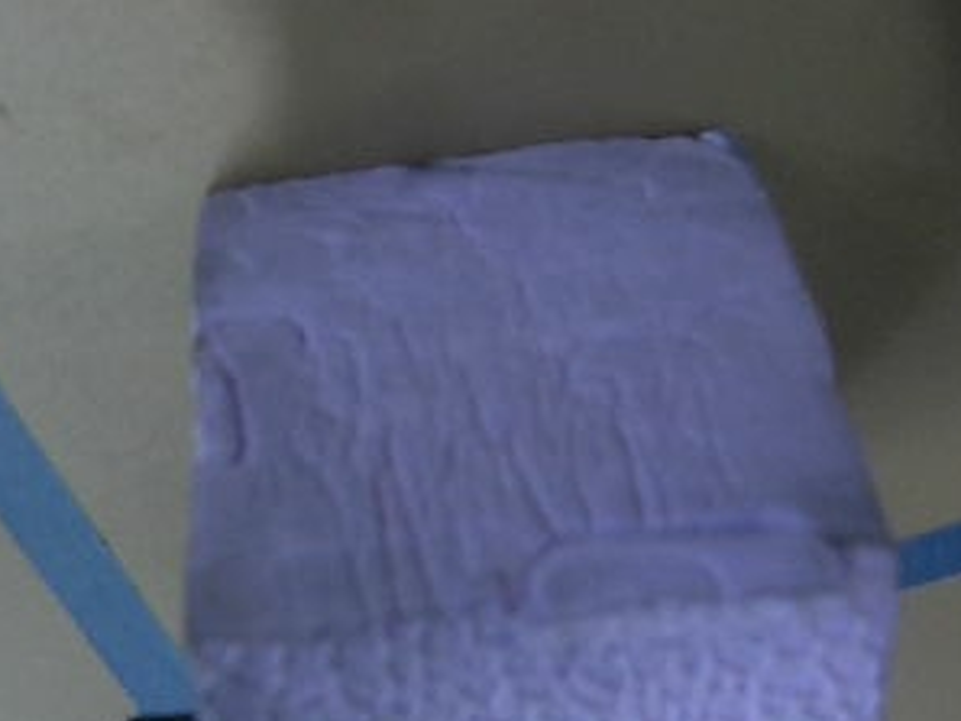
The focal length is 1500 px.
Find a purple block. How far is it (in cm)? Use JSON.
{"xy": [535, 538], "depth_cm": 11.9}
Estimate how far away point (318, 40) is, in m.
0.157
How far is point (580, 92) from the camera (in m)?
0.163
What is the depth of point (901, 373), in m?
0.189
